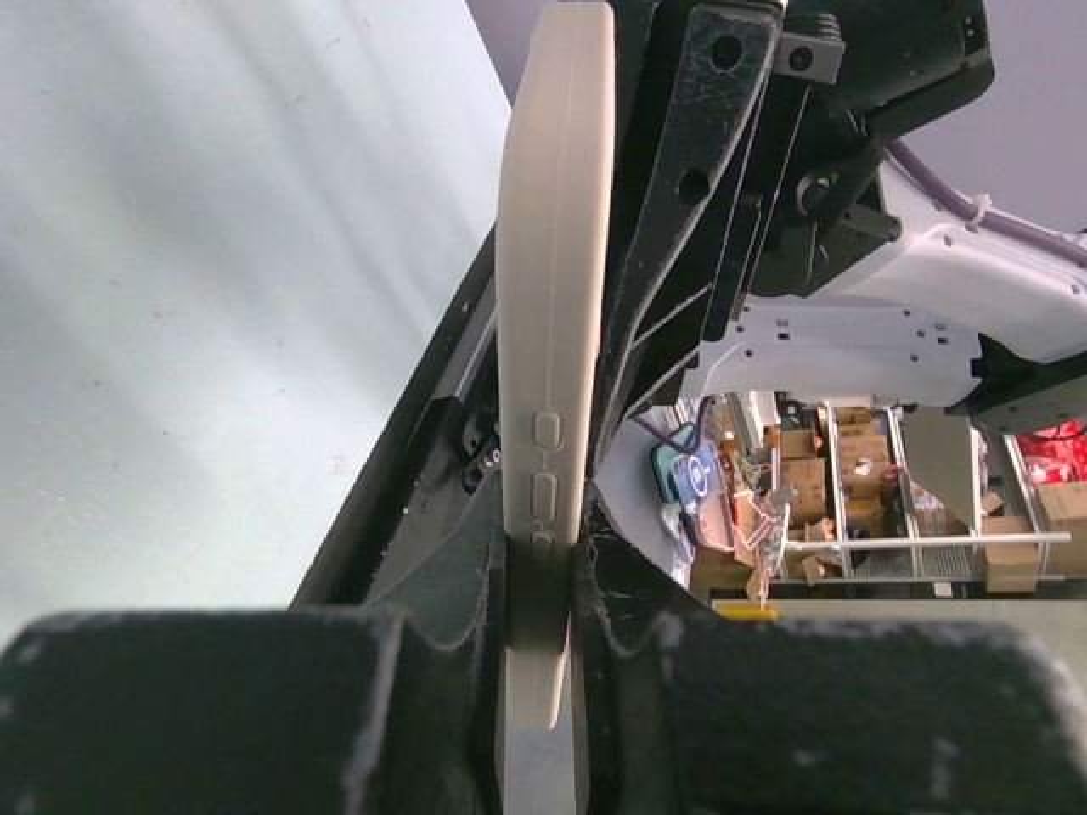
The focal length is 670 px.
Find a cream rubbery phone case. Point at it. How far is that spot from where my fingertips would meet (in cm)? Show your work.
Where the fingertips would meet: at (541, 491), depth ≈ 14.9 cm
Cream rubbery phone case: at (552, 255), depth ≈ 7.5 cm
Forward = object depth - fingertip depth = 7.5 - 14.9 = -7.4 cm
Right of the fingertips ≈ 0.2 cm
Down from the fingertips ≈ -3.5 cm
Total distance = √(forward² + right² + down²) = √((-7.4)² + 0.2² + (-3.5)²) = 8.2 cm
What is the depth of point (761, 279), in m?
0.305
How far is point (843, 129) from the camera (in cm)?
25.1
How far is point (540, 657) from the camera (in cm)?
11.4
